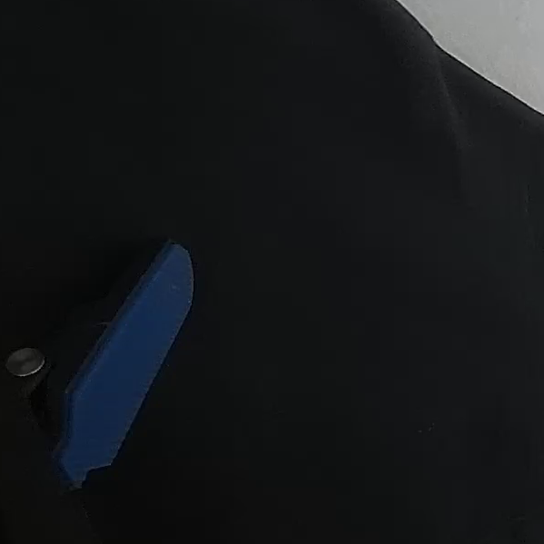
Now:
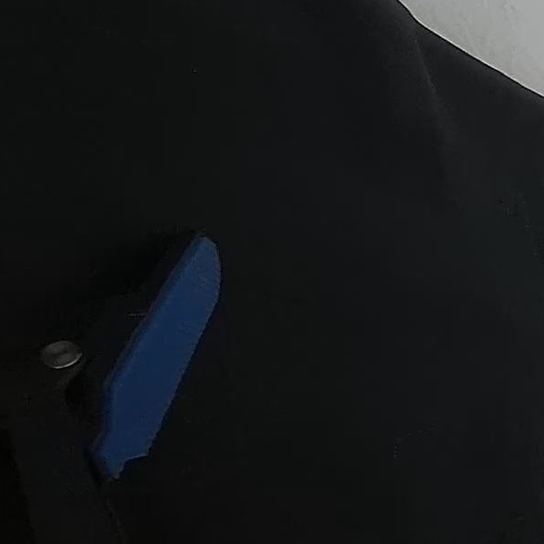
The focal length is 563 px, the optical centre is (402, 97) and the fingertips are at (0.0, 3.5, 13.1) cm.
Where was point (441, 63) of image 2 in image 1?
[456, 79]
